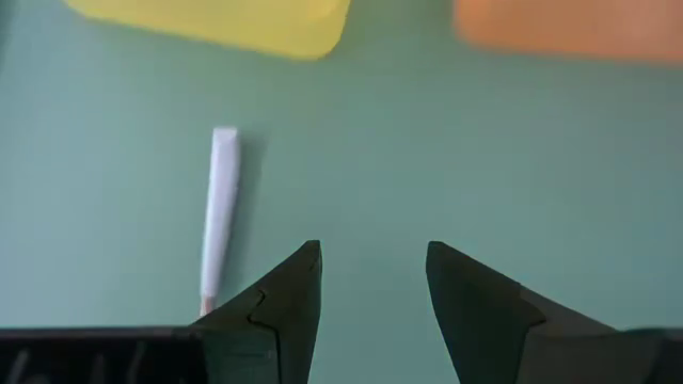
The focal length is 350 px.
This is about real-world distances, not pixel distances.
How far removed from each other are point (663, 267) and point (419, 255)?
0.121 m

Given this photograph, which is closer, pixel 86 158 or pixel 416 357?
pixel 416 357

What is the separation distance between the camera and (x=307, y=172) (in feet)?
0.625

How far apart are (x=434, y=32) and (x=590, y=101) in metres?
0.094

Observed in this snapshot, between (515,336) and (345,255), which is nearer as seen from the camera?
(515,336)

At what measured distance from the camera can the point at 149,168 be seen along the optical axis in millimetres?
196

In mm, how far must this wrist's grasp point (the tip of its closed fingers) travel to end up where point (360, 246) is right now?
73

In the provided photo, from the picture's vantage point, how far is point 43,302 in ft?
0.611

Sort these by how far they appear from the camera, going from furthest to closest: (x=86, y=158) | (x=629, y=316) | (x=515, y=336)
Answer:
(x=86, y=158)
(x=629, y=316)
(x=515, y=336)

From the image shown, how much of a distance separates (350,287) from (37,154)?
0.199 m

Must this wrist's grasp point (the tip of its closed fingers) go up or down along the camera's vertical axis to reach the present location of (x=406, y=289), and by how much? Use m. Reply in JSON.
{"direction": "down", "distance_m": 0.029}

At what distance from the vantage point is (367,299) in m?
0.177

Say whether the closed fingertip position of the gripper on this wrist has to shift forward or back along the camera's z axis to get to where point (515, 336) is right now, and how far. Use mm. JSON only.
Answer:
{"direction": "back", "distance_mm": 49}

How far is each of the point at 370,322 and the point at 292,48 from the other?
15.9 cm

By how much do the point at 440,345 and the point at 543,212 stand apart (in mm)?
87

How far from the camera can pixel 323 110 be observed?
19.6 cm

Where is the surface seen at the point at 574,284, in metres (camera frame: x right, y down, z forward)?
(0.116, 0.045, 0.173)

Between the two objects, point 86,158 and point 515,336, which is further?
point 86,158

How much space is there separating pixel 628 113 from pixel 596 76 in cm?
2.6

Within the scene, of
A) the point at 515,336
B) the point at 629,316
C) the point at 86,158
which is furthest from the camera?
the point at 86,158

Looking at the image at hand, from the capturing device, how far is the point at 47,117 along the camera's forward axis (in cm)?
20.5

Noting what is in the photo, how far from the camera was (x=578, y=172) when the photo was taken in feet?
0.598

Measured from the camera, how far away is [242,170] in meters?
0.192

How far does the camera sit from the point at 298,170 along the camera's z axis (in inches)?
7.53

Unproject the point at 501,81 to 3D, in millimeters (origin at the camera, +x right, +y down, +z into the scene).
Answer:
(88, -64, 193)

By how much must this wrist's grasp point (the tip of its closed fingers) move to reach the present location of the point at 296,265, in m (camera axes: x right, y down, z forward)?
(-0.022, -0.002, -0.025)

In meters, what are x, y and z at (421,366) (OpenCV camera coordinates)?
(0.038, 0.085, 0.170)
